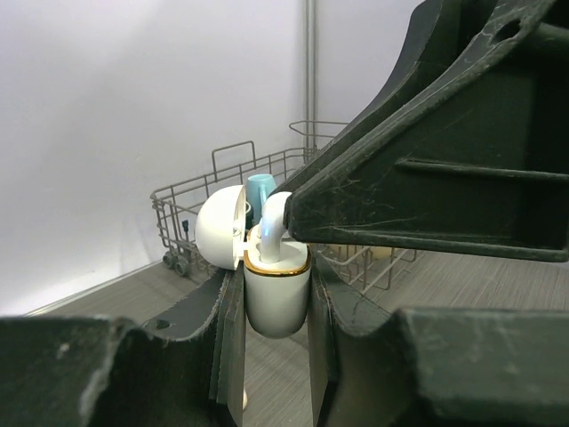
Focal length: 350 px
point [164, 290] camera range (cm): 65.0
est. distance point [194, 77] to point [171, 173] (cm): 20.8
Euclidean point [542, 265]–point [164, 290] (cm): 74.3
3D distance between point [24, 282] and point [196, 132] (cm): 43.0
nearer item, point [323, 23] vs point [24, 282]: point [24, 282]
